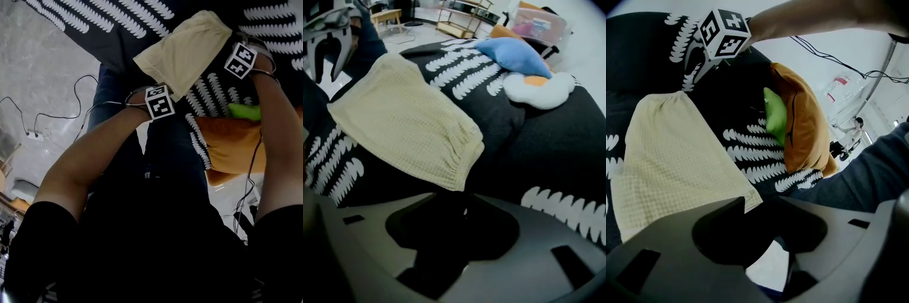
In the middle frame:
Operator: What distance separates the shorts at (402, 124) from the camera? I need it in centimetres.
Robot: That's 15.6 cm.
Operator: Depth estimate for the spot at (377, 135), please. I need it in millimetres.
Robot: It's roughly 141 mm from the lens.
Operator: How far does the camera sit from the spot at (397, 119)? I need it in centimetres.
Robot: 15.4 cm.
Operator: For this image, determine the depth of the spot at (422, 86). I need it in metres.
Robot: Maybe 0.164 m.
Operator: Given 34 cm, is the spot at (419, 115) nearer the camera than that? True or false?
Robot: true
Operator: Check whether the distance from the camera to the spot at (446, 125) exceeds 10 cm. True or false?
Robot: true
